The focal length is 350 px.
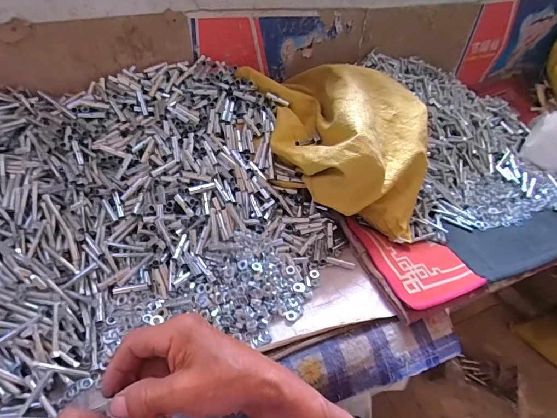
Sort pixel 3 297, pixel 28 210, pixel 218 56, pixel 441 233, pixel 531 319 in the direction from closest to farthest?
pixel 3 297, pixel 28 210, pixel 441 233, pixel 218 56, pixel 531 319

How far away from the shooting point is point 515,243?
598 millimetres

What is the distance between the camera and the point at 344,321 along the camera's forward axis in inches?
17.66

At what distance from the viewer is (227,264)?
1.549ft

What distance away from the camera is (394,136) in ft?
1.840

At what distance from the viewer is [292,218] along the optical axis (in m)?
0.540

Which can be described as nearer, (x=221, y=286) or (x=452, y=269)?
(x=221, y=286)

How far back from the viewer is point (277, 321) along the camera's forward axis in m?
0.449

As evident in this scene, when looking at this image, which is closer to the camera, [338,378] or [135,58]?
[338,378]

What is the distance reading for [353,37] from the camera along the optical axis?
75.4 cm

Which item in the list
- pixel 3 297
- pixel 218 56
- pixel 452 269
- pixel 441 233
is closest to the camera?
pixel 3 297

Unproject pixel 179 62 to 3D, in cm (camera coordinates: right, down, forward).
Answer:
(-17.9, -26.4, 63.2)

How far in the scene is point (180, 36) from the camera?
0.612 metres

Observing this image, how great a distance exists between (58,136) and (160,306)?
304 mm

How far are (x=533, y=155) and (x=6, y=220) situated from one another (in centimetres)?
105.4

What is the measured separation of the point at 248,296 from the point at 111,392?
0.203 meters

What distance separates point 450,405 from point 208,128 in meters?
0.842

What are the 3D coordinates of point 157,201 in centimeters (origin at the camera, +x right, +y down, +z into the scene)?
(-17.3, -1.1, 50.4)

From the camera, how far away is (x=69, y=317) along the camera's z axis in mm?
418

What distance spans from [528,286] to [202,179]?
1017 mm

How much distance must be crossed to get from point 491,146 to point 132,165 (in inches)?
28.04

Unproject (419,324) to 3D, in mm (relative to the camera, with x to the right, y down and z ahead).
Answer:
(193, 158, 478)

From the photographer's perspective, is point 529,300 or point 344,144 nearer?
point 344,144
